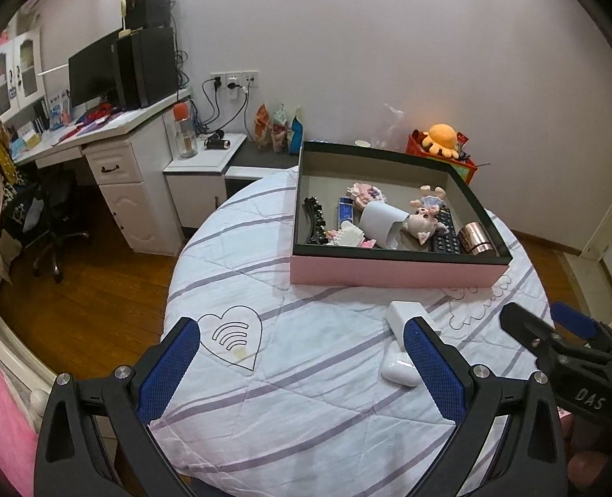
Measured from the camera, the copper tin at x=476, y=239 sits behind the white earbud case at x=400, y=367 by 84 mm.
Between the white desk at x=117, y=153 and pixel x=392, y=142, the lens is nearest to the white desk at x=117, y=153.
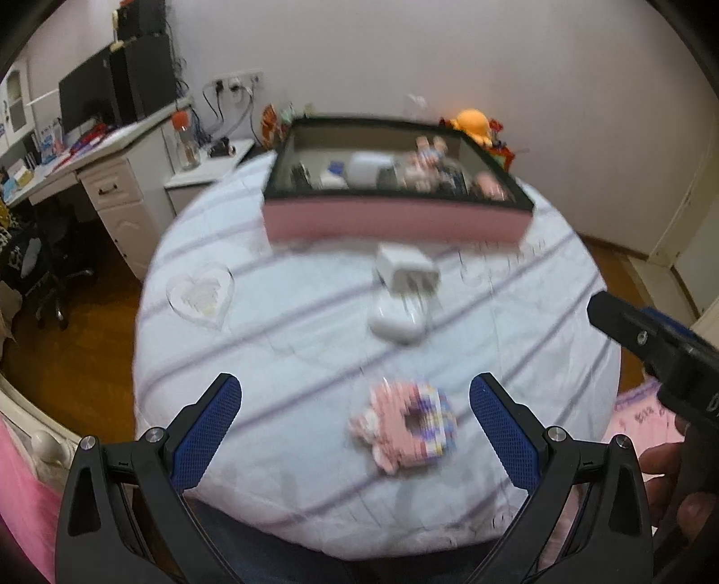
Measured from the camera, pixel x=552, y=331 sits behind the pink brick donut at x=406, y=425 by 61 mm.
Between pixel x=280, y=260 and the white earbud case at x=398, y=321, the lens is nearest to the white earbud case at x=398, y=321.
